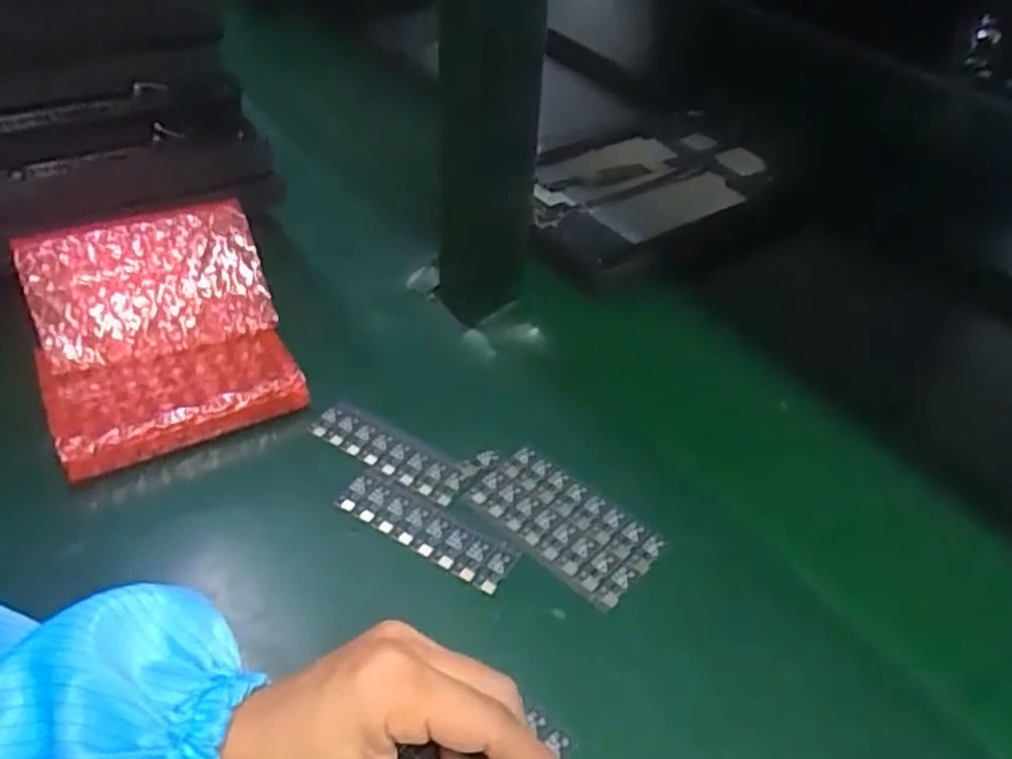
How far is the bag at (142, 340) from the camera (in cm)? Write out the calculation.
Edges: (35, 368), (270, 291)
Actual size: about 13.8 cm
Apparent size = sqrt((270 - 35)^2 + (368 - 291)^2) = 247 px
Focal length: about 790 px
Depth = focal length * actual size / apparent size = 790 * 13.8 / 247 = 44.1 cm
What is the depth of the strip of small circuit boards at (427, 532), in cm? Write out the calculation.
Edges: (349, 484), (505, 575)
Actual size: about 8.8 cm
Apparent size = sqrt((505 - 349)^2 + (575 - 484)^2) = 181 px
Depth = focal length * actual size / apparent size = 790 * 8.8 / 181 = 38.4 cm
